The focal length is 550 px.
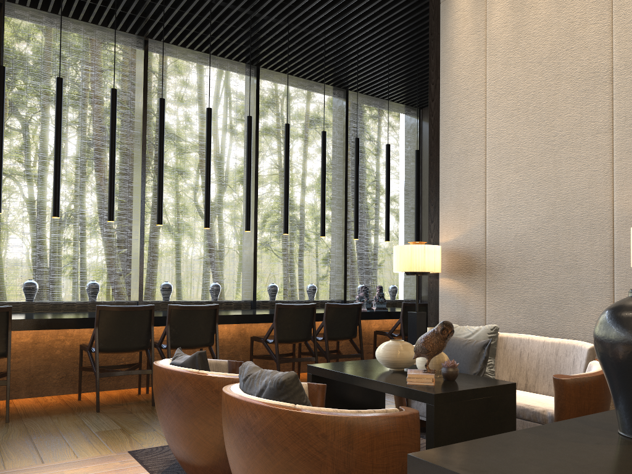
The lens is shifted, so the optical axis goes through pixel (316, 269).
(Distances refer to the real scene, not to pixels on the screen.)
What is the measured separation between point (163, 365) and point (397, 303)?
642 centimetres

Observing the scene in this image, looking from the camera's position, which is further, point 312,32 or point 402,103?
point 402,103

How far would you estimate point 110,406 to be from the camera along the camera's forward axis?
4.42 m

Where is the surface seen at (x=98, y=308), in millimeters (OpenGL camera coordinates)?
(-1709, -310, -4291)

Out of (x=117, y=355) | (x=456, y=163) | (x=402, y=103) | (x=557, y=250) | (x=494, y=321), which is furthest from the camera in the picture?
(x=402, y=103)

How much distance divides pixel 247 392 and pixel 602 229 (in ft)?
8.37

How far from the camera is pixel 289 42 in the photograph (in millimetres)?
6684

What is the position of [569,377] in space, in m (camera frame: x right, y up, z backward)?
(1.28, -0.54, -2.75)

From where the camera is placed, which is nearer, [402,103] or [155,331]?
[155,331]

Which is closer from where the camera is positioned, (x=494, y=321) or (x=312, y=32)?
(x=494, y=321)

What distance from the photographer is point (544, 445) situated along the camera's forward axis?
5.37ft

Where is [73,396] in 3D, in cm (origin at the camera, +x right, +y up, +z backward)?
(-213, -112, -479)

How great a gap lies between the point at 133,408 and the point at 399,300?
526cm

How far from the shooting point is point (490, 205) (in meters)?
4.11

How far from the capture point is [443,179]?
4508mm

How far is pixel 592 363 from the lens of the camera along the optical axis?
3039 millimetres

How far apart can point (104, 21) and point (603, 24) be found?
524 centimetres

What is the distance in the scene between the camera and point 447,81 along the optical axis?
14.8 feet

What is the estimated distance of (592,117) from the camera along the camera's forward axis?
11.3 ft

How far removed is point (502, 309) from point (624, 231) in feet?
3.31

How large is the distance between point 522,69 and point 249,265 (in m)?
4.36

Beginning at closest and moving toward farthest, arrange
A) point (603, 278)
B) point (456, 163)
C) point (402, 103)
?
point (603, 278)
point (456, 163)
point (402, 103)

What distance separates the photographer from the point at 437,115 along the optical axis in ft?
15.0
